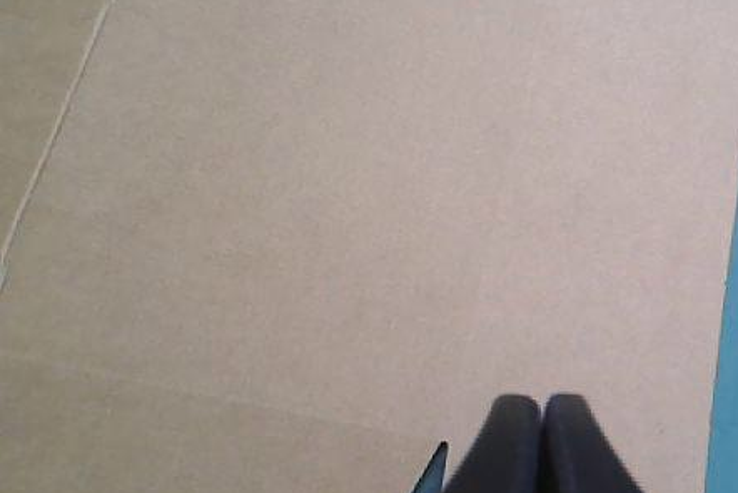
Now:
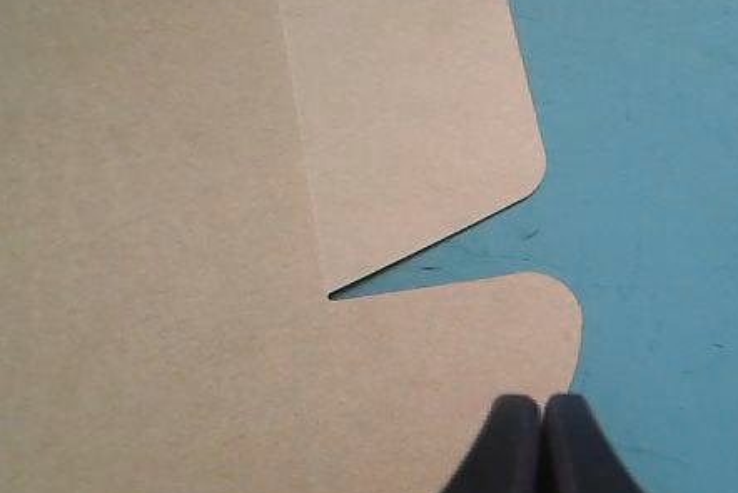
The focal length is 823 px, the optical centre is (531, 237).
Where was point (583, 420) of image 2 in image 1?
on the gripper
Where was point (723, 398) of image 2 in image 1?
out of view
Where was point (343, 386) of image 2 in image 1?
out of view
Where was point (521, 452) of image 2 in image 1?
on the gripper
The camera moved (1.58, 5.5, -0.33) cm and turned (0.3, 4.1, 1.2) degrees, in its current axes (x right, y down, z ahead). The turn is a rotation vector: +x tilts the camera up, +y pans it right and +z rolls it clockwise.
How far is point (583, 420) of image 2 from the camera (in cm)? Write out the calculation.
In image 1: it moves with the camera, so can't triangulate
Depth by eye: about 10.7 cm
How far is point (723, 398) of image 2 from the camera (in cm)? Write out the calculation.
In image 1: out of view, so can't triangulate
Depth by eye: about 32.8 cm
